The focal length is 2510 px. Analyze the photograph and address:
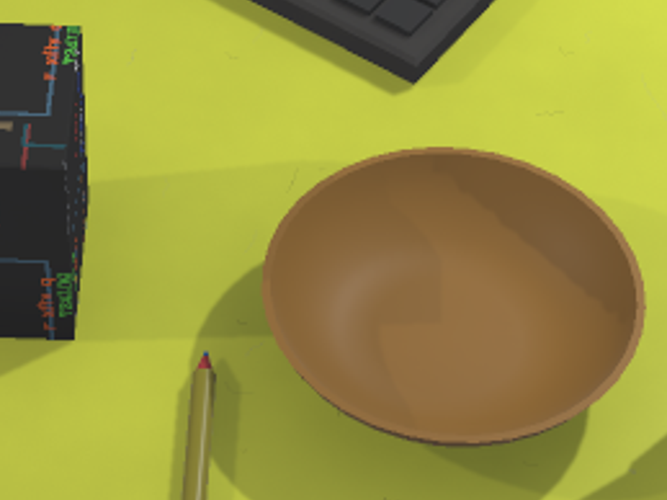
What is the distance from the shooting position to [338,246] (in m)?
0.892

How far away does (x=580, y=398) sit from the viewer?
843mm

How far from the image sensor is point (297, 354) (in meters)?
0.848

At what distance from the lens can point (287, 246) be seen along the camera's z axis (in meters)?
0.873

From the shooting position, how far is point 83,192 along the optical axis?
891 mm

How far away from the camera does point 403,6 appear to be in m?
0.968

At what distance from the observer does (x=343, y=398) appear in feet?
2.773
